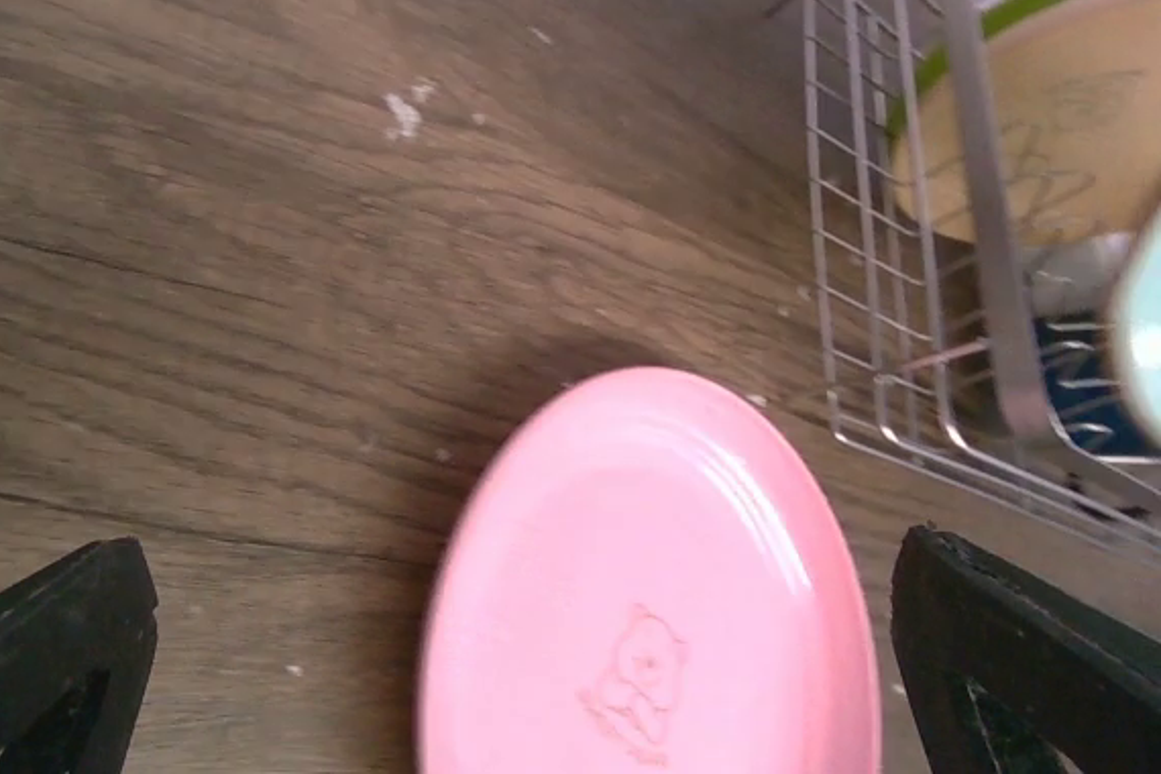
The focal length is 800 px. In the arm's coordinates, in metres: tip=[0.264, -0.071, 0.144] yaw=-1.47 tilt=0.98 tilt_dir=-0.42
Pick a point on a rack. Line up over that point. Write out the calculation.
Rack: pixel (905, 280)
Going straight down, the gripper lands at: (201, 594)
Offset right in the image ≈ 0.361 m
Offset up in the image ≈ 0.164 m
Image right, in the arm's axes = (cos(yaw), sin(yaw)) = (cos(-1.47), sin(-1.47)) = (0.101, -0.995)
Image up, in the arm's axes = (-sin(yaw), cos(yaw)) = (0.995, 0.101)
Move = offset right × image right + offset up × image up = 0.361 × (0.101, -0.995) + 0.164 × (0.995, 0.101) = (0.200, -0.343) m
New position = tip + move = (0.264, -0.071) + (0.200, -0.343) = (0.464, -0.414) m
Distance to move = √(0.200² + (-0.343)²) = 0.397 m
Lined up before the move (within 0.02 m)? 0.397 ≥ 0.02, so no
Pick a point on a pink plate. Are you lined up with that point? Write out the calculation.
Pink plate: pixel (646, 605)
Going straight down, the gripper lands at: (201, 594)
Offset right in the image ≈ 0.149 m
Offset up in the image ≈ -0.004 m
Image right, in the arm's axes = (cos(yaw), sin(yaw)) = (cos(-1.47), sin(-1.47)) = (0.101, -0.995)
Image up, in the arm's axes = (-sin(yaw), cos(yaw)) = (0.995, 0.101)
Move = offset right × image right + offset up × image up = 0.149 × (0.101, -0.995) + (-0.004) × (0.995, 0.101) = (0.011, -0.149) m
New position = tip + move = (0.264, -0.071) + (0.011, -0.149) = (0.275, -0.220) m
Distance to move = √(0.011² + (-0.149)²) = 0.149 m
Lined up (within 0.02 m)? 0.149 ≥ 0.02, so no
